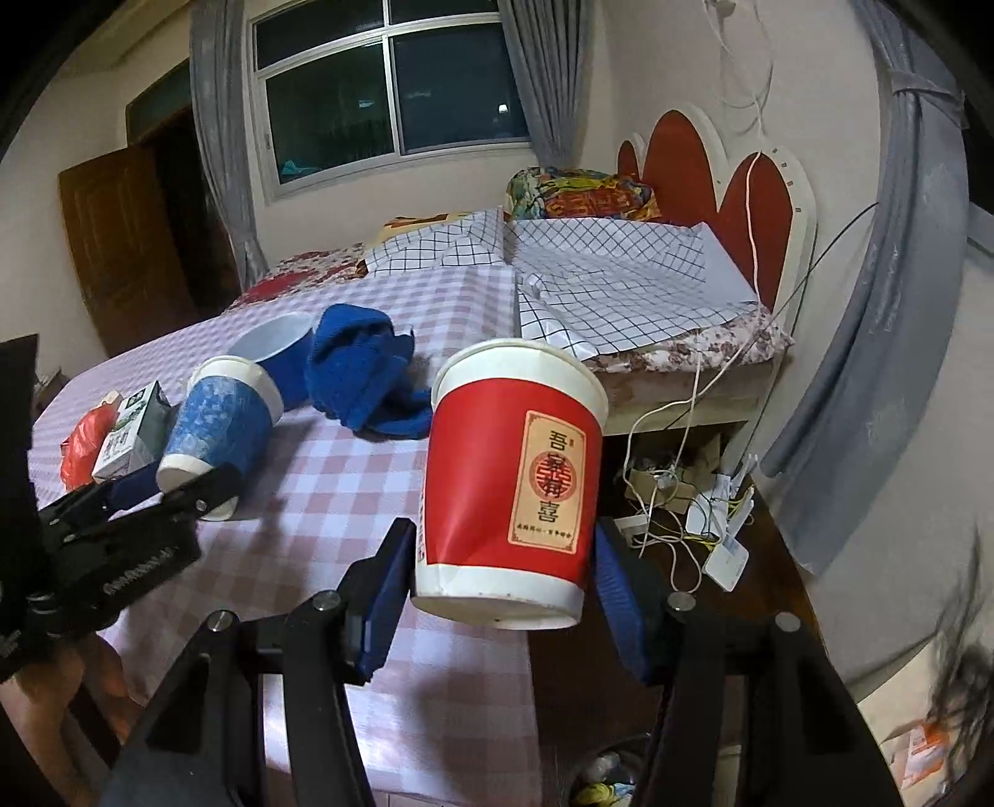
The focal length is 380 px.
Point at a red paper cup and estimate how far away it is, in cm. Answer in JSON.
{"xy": [509, 472], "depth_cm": 10.1}
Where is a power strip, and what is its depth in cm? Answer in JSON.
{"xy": [632, 526], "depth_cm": 95.3}
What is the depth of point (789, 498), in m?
0.599
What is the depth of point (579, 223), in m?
1.239
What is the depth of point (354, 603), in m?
0.072
